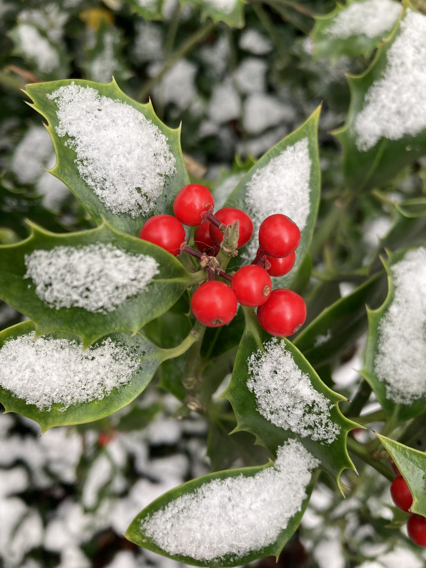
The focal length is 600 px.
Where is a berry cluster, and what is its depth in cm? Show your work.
Pixel: (229, 240)
Edges: (173, 207), (303, 323)
Apparent size = √((303 − 173)² + (323 − 207)²) = 174 px
True size ≈ 3.2 cm
Distance = focal length × true size ÷ apparent size = 600 × 3.2 ÷ 174 = 11.0 cm
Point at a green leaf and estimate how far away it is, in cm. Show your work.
Pixel: (288, 211)
Edges: (274, 285), (318, 107)
Apparent size = √((318 − 274)² + (285 − 107)²) = 183 px
True size ≈ 4.1 cm
Distance = focal length × true size ÷ apparent size = 600 × 4.1 ÷ 183 = 13.4 cm
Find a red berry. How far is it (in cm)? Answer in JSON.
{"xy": [282, 313], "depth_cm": 11.1}
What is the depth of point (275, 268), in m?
0.118
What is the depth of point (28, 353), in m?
0.115
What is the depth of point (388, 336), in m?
0.138
